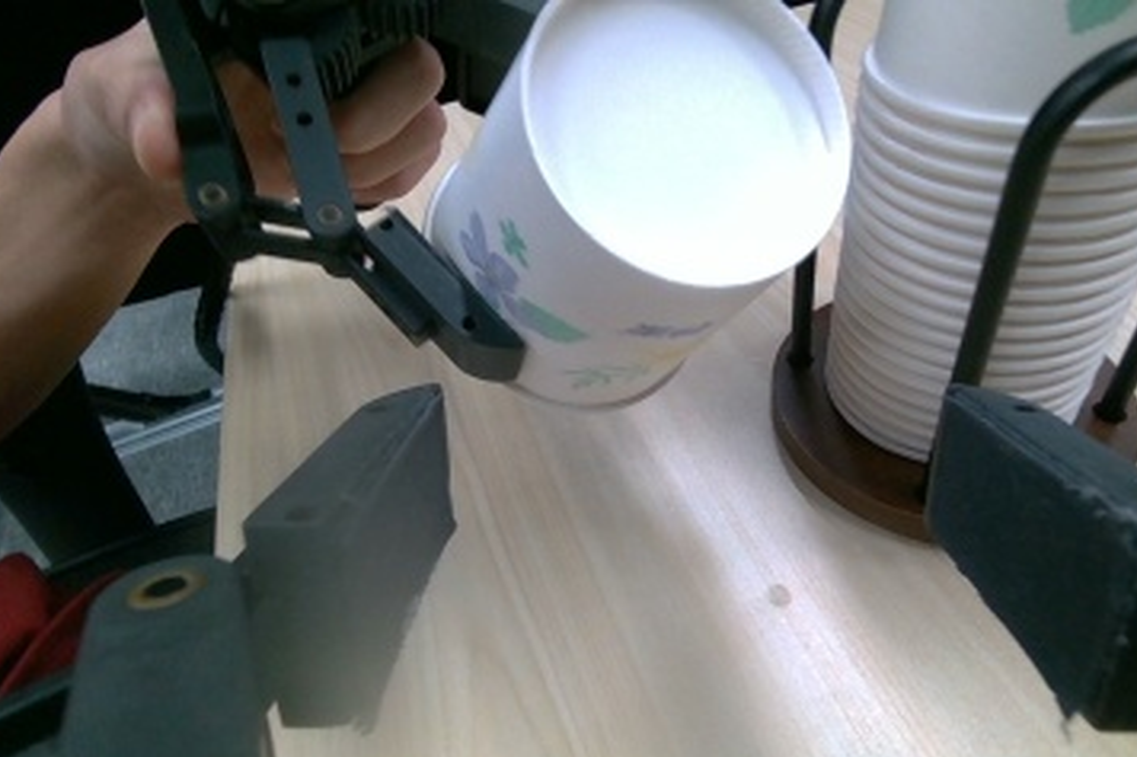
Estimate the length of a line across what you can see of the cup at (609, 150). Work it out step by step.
True size ≈ 4.9 cm
Endpoints: (522, 53), (746, 302)
Size in pixels = √((746 - 522)² + (302 - 53)²) = 335 px
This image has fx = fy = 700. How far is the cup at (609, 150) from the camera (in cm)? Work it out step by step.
Depth = focal length × true size / size in pixels = 700 × 4.9 / 335 = 10.2 cm
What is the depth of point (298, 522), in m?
0.065
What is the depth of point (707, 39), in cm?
10.9
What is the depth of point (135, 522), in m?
0.431
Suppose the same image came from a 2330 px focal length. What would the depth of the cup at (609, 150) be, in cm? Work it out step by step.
Depth = focal length × true size / size in pixels = 2330 × 4.9 / 335 = 34.1 cm
